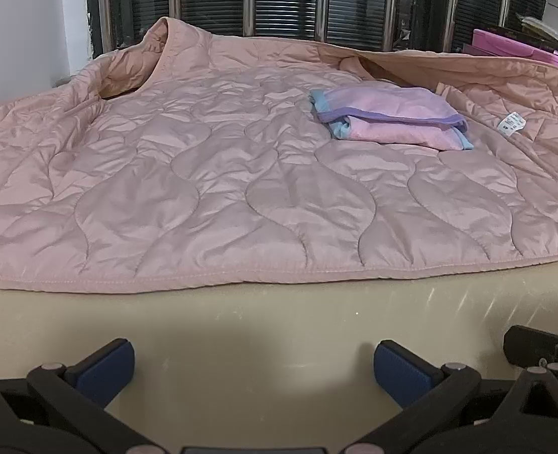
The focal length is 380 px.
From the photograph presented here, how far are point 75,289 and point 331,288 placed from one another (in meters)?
0.135

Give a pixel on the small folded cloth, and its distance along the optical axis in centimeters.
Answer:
(390,123), 34.7 centimeters

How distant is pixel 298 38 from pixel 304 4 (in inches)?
2.80

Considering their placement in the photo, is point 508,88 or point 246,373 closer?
point 246,373

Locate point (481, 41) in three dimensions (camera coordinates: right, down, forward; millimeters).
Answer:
(404, -372, 603)

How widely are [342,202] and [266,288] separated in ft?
0.294

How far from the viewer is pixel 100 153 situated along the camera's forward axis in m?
0.296

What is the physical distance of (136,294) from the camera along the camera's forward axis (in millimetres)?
181

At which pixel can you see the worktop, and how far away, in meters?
[257, 329], 0.169 meters

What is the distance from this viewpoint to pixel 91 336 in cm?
15.7

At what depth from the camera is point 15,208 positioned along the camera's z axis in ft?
0.725

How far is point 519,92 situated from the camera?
45.9 centimetres

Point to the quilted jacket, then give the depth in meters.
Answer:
(257, 193), 0.252 meters

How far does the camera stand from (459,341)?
16.6cm

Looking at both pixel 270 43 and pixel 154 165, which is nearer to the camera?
pixel 154 165

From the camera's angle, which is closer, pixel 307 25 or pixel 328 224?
pixel 328 224

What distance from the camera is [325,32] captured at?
0.641 m

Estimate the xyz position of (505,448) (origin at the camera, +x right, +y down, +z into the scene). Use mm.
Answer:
(43, 40, 52)

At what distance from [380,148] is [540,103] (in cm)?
33.6

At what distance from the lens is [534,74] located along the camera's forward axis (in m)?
0.428
